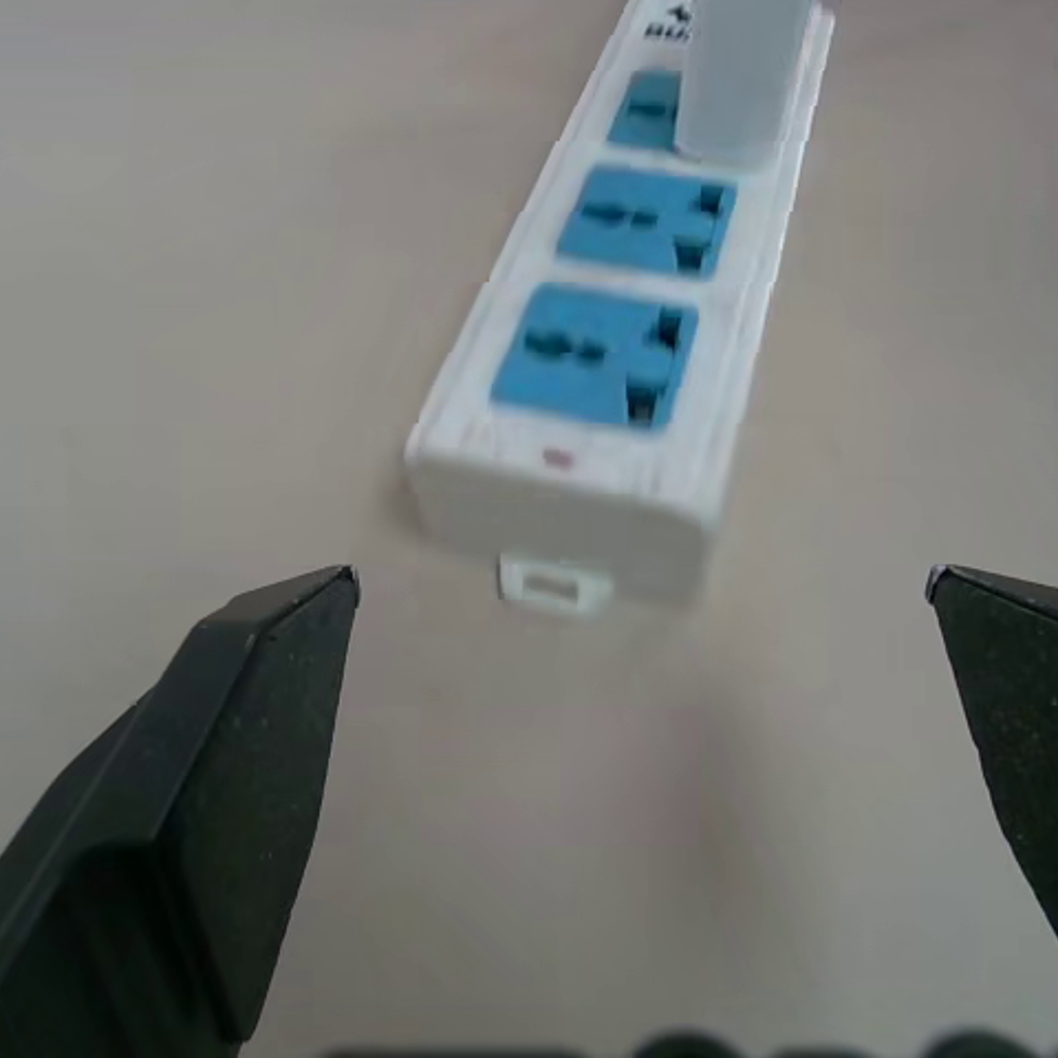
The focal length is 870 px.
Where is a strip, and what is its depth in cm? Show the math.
Location: (627, 331)
Edges: (503, 248), (765, 309)
Size in pixels = sqrt((765 - 503)^2 + (309 - 248)^2) = 269 px
Physical size ≈ 5.3 cm
Depth = focal length * physical size / size in pixels = 870 * 5.3 / 269 = 17.1 cm
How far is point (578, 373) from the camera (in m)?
0.15
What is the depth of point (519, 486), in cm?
14.6
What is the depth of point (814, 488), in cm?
18.0
